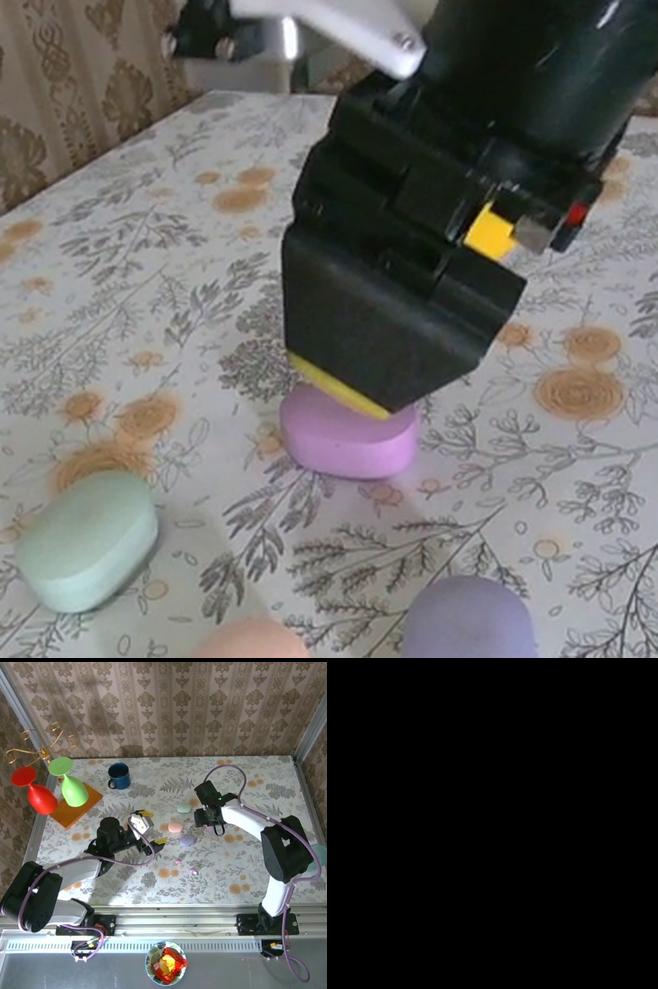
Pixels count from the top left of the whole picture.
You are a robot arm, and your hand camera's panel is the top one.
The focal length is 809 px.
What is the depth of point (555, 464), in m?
0.334
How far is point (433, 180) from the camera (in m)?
0.186
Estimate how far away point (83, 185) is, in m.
0.637
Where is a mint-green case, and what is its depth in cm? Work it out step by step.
Location: (85, 539)
Endpoints: (36, 594), (147, 483)
Size in the image = sqrt((147 - 36)**2 + (594 - 483)**2) = 157 px
Real size ~ 5.9 cm
Depth = focal length * real size / size in the image = 809 * 5.9 / 157 = 30.4 cm
